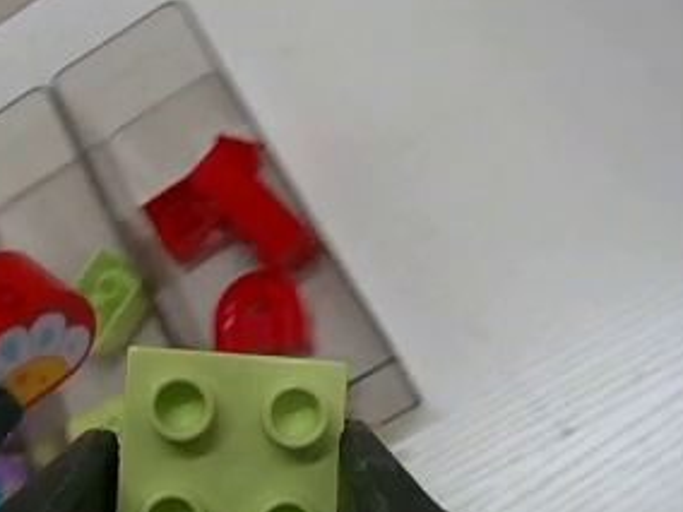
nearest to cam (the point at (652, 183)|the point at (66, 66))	the point at (652, 183)
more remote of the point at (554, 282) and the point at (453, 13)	the point at (453, 13)
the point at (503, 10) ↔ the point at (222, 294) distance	7.9 inches
